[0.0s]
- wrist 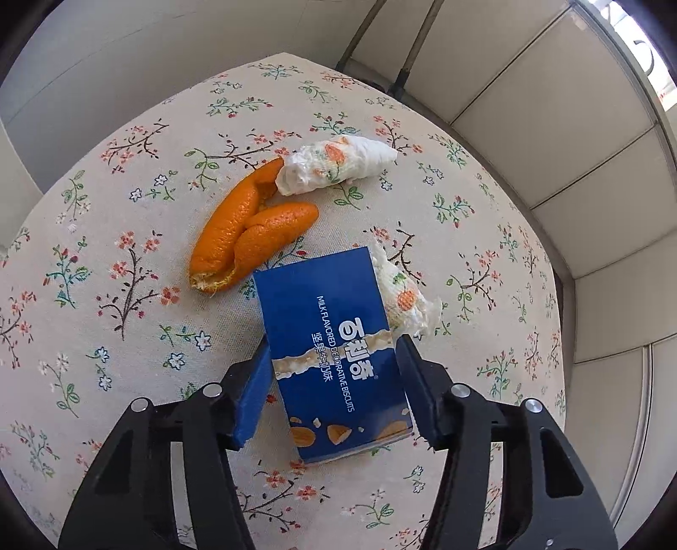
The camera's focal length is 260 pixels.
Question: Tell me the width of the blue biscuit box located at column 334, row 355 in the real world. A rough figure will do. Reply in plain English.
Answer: I'd estimate 53 millimeters.

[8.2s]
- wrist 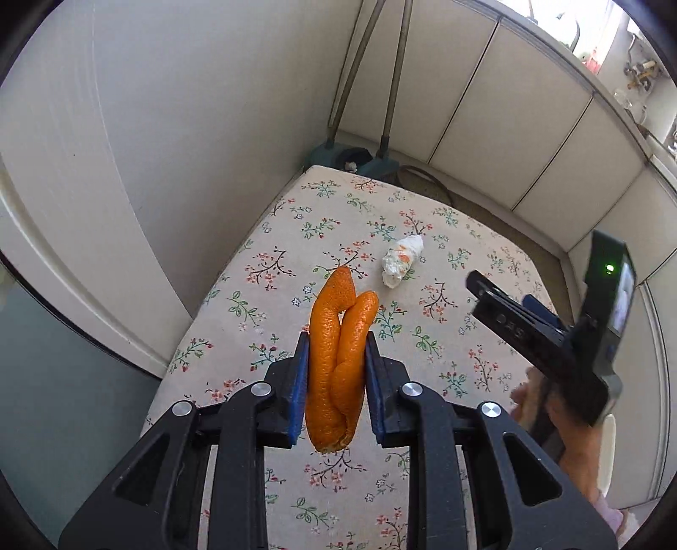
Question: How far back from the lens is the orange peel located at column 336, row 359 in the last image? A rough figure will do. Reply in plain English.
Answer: That's 102 millimeters.

